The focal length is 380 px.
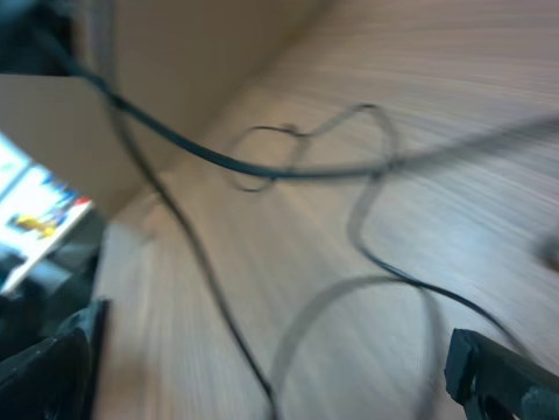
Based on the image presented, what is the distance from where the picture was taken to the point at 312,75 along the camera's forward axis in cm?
65.1

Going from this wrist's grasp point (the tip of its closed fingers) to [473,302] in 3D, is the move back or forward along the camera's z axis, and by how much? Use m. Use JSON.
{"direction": "forward", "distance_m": 0.143}

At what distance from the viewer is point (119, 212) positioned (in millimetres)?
975

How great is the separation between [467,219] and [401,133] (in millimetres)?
144

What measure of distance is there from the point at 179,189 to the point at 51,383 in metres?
0.695

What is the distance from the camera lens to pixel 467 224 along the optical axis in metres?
0.275

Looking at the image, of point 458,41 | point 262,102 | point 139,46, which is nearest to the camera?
point 458,41

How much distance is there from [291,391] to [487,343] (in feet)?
0.766

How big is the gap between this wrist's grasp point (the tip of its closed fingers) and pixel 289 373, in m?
0.224

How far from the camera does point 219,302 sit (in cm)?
42.2

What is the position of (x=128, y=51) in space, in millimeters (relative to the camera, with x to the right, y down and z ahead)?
(-333, -349, 825)

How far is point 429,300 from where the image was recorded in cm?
25.9

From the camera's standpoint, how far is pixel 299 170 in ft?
1.588

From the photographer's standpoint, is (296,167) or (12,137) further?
(12,137)

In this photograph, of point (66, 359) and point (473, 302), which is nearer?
point (66, 359)

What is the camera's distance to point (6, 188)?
214.7 cm

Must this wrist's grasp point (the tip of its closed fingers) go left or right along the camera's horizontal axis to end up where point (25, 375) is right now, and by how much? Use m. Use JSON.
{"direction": "left", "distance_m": 0.046}

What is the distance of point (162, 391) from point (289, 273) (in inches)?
7.29

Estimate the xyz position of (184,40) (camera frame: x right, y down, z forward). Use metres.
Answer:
(-0.214, -0.383, 0.847)

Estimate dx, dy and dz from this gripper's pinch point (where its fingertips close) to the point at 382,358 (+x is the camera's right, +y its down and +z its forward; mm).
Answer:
(71, 65, 160)

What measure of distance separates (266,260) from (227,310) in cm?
6.7

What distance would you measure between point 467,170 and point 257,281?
0.225 meters

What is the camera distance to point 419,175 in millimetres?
337

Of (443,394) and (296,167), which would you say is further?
(296,167)

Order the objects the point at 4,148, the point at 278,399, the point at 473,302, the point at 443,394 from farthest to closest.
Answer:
the point at 4,148, the point at 278,399, the point at 473,302, the point at 443,394

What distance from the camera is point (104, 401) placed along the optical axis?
0.459 m

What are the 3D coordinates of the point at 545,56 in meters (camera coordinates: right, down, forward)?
(0.229, -0.131, 0.324)
